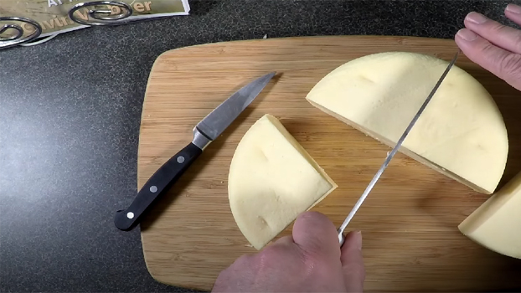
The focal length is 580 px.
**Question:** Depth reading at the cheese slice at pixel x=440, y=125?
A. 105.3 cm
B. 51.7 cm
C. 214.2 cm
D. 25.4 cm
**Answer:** B.

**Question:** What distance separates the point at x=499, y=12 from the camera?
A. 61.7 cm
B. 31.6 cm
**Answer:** A.

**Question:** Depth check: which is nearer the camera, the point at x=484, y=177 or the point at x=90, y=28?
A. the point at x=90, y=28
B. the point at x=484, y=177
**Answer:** B.

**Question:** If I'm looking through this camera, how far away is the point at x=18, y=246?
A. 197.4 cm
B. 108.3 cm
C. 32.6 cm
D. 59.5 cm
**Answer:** D.

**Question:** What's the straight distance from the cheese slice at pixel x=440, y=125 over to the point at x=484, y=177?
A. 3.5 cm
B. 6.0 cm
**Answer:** B.

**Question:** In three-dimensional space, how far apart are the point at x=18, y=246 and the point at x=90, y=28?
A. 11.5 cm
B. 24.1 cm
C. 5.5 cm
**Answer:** B.

